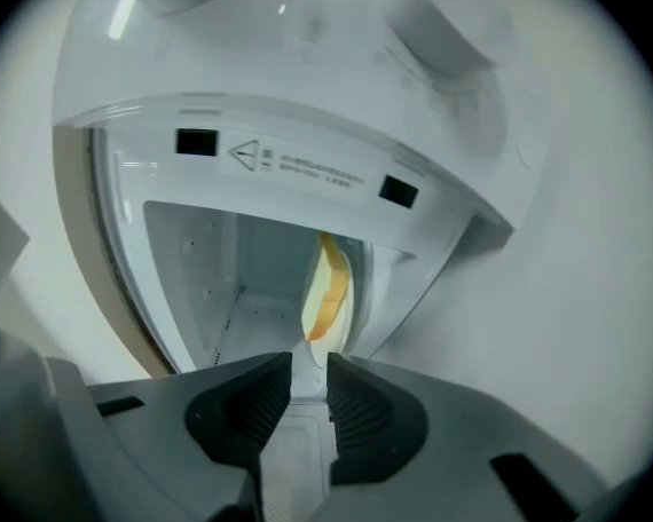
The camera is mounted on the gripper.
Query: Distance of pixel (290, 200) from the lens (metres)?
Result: 0.085 m
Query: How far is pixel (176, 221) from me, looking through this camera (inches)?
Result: 4.3 in
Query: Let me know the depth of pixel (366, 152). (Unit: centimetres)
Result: 7.7 cm
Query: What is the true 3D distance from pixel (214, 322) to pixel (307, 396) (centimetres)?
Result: 22.2 cm
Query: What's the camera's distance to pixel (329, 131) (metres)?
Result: 0.069 m
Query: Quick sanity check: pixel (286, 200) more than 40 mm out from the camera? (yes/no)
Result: yes
